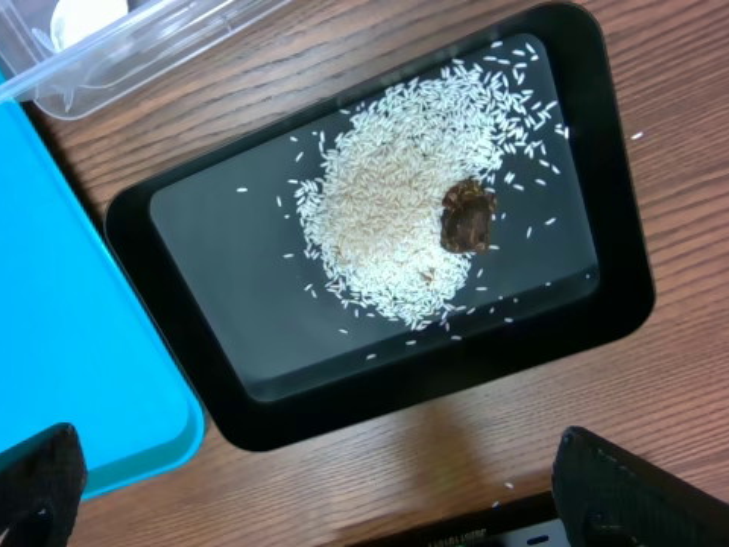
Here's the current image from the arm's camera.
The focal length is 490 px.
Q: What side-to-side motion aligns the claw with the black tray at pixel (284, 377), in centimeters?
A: 2.4 centimeters left
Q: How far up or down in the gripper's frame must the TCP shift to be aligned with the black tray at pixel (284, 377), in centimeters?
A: 14.1 centimeters down
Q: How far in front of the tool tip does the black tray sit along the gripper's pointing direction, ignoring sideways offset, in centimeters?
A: approximately 21.3 centimeters
